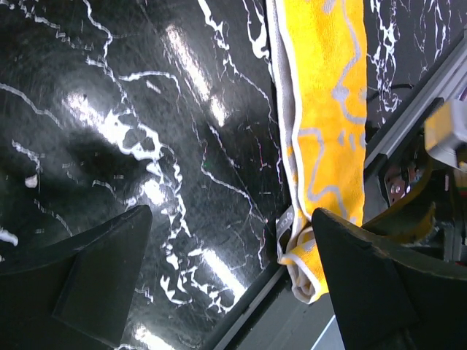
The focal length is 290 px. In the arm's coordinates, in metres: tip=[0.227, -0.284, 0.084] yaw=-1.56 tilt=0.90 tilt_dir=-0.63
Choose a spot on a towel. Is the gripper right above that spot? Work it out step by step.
Towel: at (317, 36)
Going straight down, the gripper lands at: (169, 188)
Gap right in the image ≈ 0.140 m
Gap up in the image ≈ 0.126 m
Image right, in the arm's axes = (cos(yaw), sin(yaw)) = (cos(-1.56), sin(-1.56)) = (0.011, -1.000)
Image up, in the arm's axes = (-sin(yaw), cos(yaw)) = (1.000, 0.011)
Move = gap right · image right + gap up · image up = 0.140 · (0.011, -1.000) + 0.126 · (1.000, 0.011) = (0.128, -0.139) m
Goal = tip + move = (0.227, -0.284) + (0.128, -0.139) = (0.355, -0.423) m
Length of the move = √(0.128² + (-0.139)²) = 0.189 m
Lined up (within 0.02 m)? 0.189 ≥ 0.02, so no
